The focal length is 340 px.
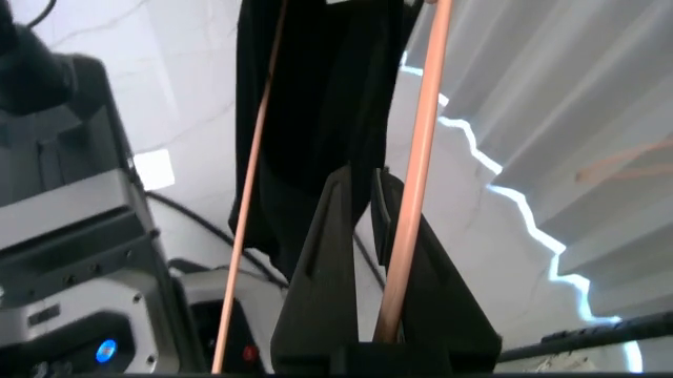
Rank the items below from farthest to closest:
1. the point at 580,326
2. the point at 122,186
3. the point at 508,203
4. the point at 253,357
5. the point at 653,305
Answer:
the point at 508,203 > the point at 580,326 > the point at 653,305 > the point at 253,357 > the point at 122,186

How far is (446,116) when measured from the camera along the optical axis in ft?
5.138

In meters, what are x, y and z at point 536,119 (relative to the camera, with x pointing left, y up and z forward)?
(-0.727, 0.257, 1.220)

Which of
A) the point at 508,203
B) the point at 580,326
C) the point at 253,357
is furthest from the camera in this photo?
the point at 508,203

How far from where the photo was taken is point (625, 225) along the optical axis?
1.039m

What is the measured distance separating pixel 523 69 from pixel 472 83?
0.760ft

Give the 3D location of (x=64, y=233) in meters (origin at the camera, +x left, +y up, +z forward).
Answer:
(0.292, -0.047, 0.365)

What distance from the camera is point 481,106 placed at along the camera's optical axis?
1.455 m

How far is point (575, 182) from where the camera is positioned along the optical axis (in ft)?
3.759

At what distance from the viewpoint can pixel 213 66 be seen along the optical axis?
1.551 m

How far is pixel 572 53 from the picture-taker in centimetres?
103.4

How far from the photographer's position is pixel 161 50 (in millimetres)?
1553

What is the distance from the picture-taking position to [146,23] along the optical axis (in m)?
1.635

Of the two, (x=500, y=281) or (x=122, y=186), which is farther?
(x=500, y=281)

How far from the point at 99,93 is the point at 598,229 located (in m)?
1.391

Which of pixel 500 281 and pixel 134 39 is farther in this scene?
pixel 134 39

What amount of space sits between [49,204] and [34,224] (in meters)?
0.025

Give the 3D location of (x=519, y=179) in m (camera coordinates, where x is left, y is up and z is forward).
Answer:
(-0.729, 0.045, 1.337)

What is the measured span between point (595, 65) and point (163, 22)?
179.4 centimetres

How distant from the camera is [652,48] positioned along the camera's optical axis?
2.813 ft

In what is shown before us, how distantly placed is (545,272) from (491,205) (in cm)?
30.8

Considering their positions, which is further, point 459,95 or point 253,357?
point 459,95

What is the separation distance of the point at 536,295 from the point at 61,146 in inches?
54.18
